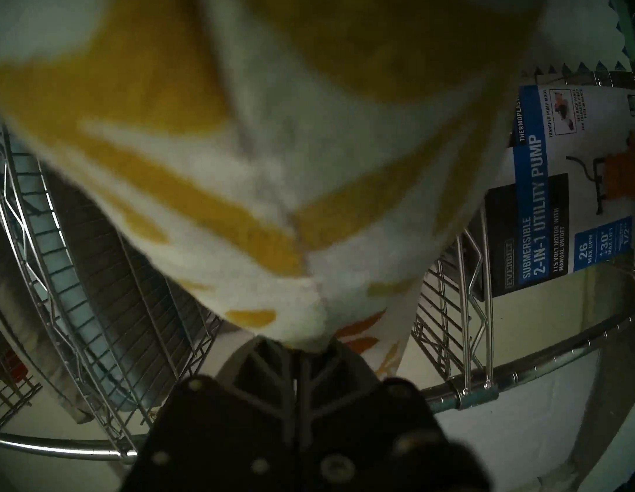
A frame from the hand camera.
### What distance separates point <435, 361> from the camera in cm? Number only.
33.3

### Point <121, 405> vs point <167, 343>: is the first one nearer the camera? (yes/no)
yes

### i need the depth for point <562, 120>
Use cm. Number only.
24.1

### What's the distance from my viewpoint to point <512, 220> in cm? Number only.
26.1

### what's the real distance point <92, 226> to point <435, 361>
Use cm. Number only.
44.0

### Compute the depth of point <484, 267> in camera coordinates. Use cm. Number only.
22.8

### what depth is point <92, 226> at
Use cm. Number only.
29.6

